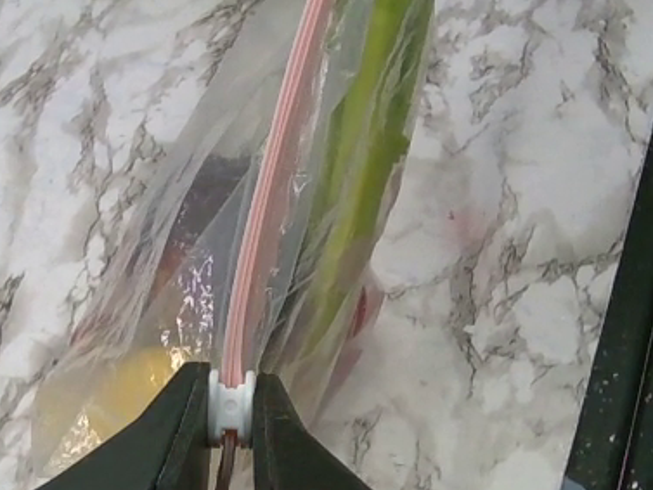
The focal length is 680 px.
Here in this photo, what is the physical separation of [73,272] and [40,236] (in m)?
0.044

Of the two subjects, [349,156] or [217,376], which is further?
[349,156]

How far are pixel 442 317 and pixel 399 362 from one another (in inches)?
1.61

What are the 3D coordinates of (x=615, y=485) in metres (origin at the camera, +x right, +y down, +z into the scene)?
(0.159, 0.133, 0.380)

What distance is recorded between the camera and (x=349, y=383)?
16.26 inches

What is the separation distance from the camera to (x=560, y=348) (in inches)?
16.44

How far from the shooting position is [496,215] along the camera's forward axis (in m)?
0.468

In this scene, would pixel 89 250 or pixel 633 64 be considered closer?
pixel 89 250

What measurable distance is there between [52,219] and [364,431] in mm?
277

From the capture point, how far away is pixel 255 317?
14.7 centimetres

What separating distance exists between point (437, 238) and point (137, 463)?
1.275 feet

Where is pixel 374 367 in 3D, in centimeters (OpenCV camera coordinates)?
(2.9, 7.6, 41.8)

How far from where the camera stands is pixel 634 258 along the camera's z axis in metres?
0.448

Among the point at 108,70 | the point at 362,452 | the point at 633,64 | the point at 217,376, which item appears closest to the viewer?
the point at 217,376

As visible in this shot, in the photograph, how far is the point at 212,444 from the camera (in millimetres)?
126

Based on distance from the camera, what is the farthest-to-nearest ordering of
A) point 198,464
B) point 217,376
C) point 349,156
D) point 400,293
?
point 400,293
point 349,156
point 217,376
point 198,464

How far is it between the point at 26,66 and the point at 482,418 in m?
0.467

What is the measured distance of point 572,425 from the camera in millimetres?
394

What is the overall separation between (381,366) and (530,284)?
10.8cm

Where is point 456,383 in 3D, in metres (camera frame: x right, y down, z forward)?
(0.077, 0.083, 0.410)

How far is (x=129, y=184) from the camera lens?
1.647 ft

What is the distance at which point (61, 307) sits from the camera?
452 millimetres

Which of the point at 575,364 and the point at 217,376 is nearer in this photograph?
the point at 217,376
